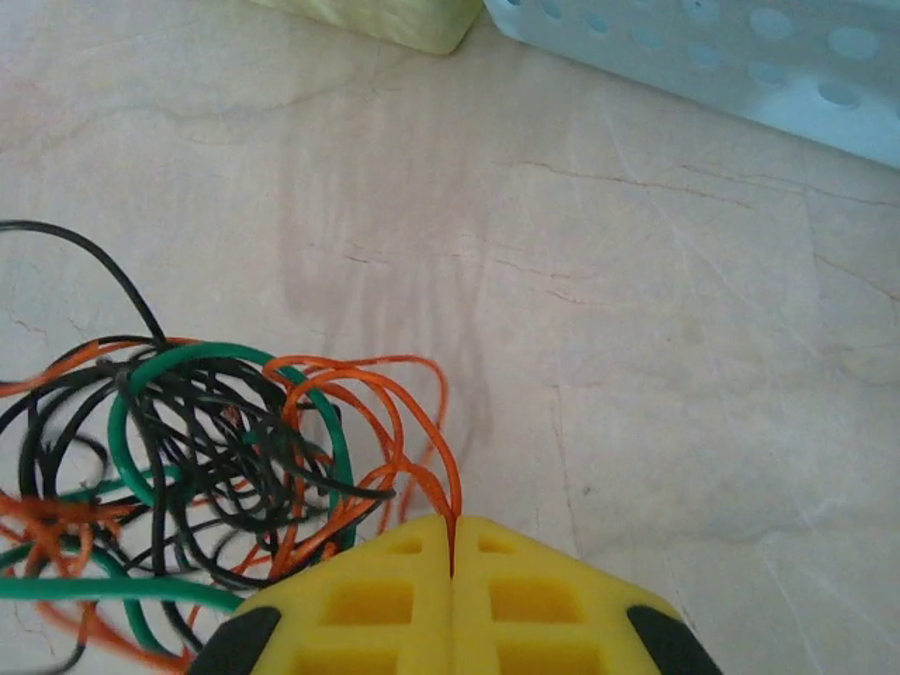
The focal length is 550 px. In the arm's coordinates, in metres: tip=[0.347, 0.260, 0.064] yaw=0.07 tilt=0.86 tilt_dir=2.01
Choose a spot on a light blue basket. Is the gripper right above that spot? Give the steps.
Light blue basket: pixel (807, 69)
Spot straight below the gripper: (532, 540)
Gap right in the picture ≈ 0.071 m
Gap up in the picture ≈ 0.088 m
Picture right, in the arm's axes = (cos(yaw), sin(yaw)) = (cos(0.07), sin(0.07)) = (0.998, 0.070)
Picture up, in the arm's axes = (-sin(yaw), cos(yaw)) = (-0.070, 0.998)
Move = gap right × picture right + gap up × picture up = 0.071 × (0.998, 0.070) + 0.088 × (-0.070, 0.998) = (0.065, 0.093) m
New position = tip + move = (0.347, 0.260) + (0.065, 0.093) = (0.412, 0.353) m
Distance to move = √(0.065² + 0.093²) = 0.113 m
Lined up (within 0.02 m)? 0.113 ≥ 0.02, so no
